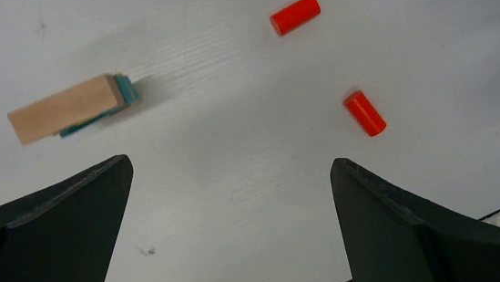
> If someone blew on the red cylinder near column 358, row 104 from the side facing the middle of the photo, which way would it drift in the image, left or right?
Right
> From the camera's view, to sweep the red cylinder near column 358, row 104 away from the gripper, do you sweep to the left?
No
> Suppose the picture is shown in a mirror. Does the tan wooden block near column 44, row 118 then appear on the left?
No
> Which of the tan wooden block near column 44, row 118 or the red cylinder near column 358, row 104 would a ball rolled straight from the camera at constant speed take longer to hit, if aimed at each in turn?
The red cylinder
